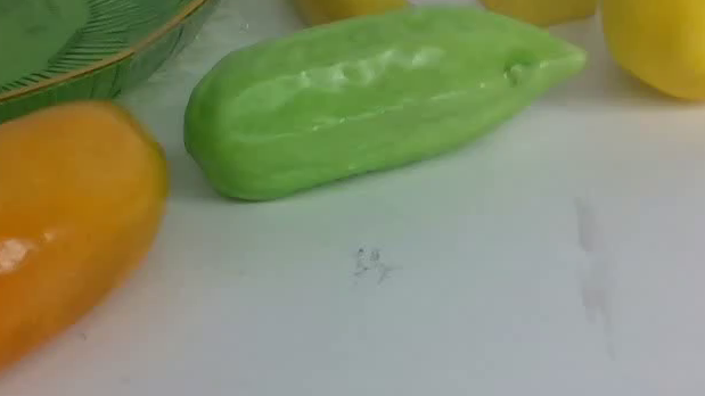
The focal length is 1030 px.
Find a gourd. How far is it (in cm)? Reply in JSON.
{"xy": [346, 99], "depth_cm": 31.4}
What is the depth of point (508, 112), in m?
0.331
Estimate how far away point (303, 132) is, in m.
0.316
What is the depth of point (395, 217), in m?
0.327
